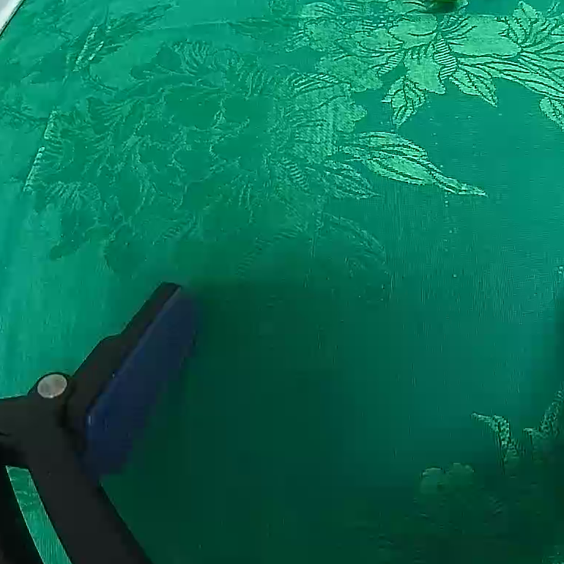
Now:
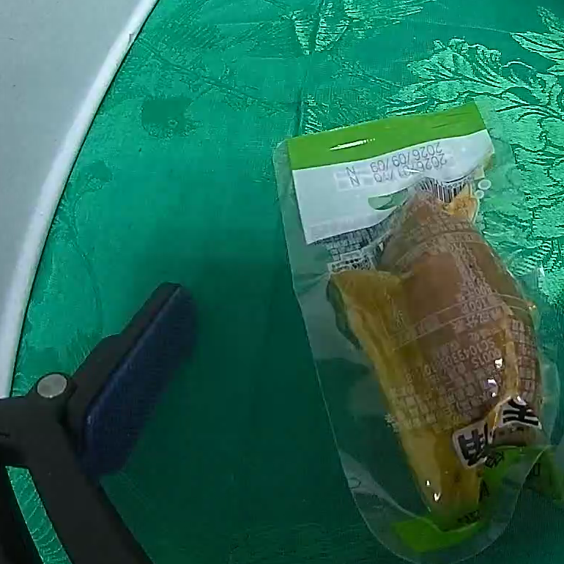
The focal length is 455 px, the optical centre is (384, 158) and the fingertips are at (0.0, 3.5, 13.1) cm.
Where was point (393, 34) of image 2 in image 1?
[132, 47]
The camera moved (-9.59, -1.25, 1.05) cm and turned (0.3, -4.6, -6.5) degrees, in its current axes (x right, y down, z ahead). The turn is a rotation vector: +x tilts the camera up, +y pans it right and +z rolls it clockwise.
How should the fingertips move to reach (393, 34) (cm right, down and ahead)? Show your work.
Match in image 1: (132, 47)
Lens distortion: too large to triangulate
Depth by eye ≈ 17.6 cm
Right of the camera = (x − centre x) × depth ÷ focal length = (393 − 384) × 17.6 ÷ 455 = 0.3 cm
Down from the camera = (y − centre y) × depth ÷ focal length = (34 − 158) × 17.6 ÷ 455 = -4.8 cm
From the fingertips = (right, down, depth) − fingertips = (0.3, -4.8, 17.6) − (0.0, 3.5, 13.1) = (0.3, -8.3, 4.5) cm
Is that point where the fingertips would close? no
